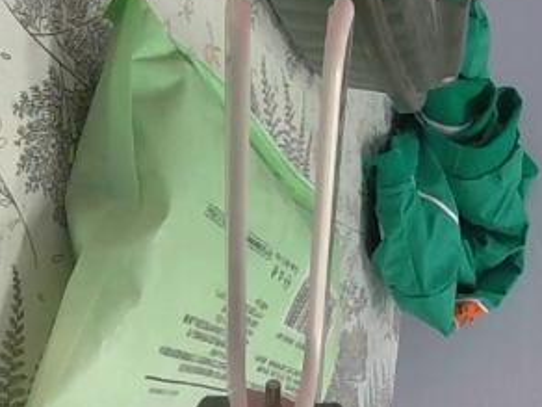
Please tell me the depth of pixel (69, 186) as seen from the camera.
10.3 inches

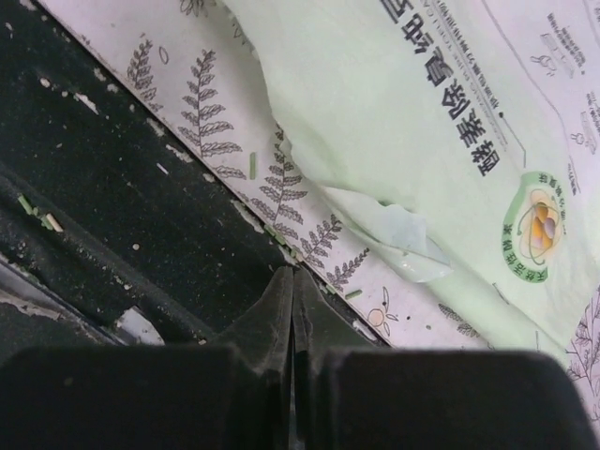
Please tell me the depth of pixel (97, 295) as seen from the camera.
5.0 inches

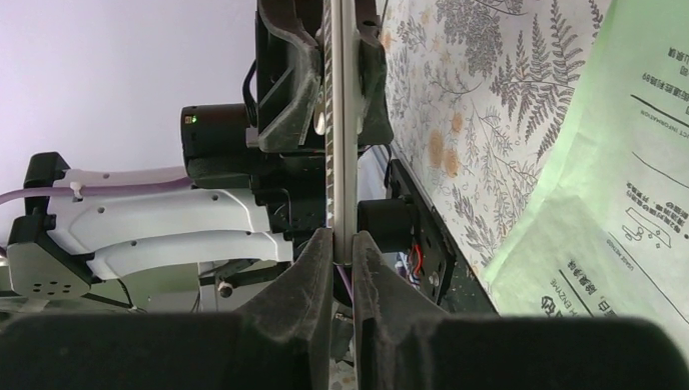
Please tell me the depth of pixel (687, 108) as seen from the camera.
5.9 inches

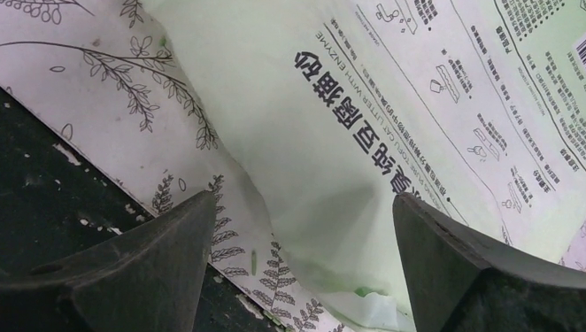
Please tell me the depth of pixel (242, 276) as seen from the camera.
6.4 inches

